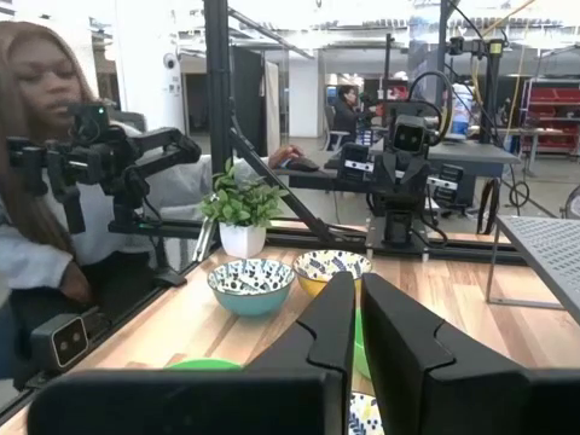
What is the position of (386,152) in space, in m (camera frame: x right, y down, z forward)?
(0.146, -0.097, 0.582)

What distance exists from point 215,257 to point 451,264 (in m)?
0.454

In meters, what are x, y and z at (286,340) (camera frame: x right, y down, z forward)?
(0.000, 0.021, 0.068)

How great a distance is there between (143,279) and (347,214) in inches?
28.95

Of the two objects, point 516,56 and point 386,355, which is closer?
point 386,355

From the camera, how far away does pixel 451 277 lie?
67.1cm

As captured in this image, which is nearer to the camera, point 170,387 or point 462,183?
point 170,387

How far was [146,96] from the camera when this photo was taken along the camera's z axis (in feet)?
11.712

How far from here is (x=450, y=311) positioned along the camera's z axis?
55.8 centimetres

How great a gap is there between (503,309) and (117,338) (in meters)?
0.540

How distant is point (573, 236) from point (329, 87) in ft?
11.975

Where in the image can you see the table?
(415, 296)

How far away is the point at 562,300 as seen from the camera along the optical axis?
325 millimetres

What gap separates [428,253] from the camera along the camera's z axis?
752 mm

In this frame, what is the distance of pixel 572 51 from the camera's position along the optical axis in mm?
3734

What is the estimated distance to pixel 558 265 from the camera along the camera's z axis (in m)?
0.377

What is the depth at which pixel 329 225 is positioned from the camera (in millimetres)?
909

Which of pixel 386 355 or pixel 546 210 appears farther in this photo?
pixel 546 210
